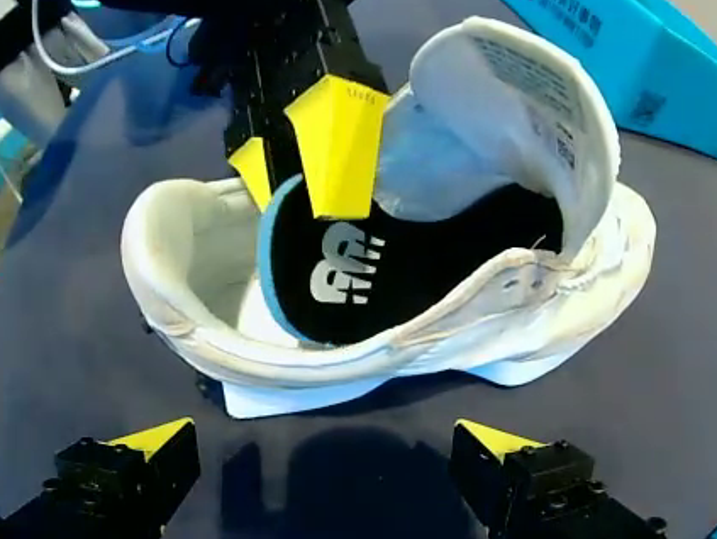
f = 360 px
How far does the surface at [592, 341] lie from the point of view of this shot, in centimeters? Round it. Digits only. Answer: 19
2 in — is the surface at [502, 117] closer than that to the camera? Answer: No
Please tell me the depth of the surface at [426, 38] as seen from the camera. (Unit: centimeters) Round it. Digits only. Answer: 34
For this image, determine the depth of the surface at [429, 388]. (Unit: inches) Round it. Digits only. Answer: 7
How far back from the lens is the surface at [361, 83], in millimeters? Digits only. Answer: 95
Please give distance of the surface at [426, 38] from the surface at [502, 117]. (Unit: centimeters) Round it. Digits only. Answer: 33
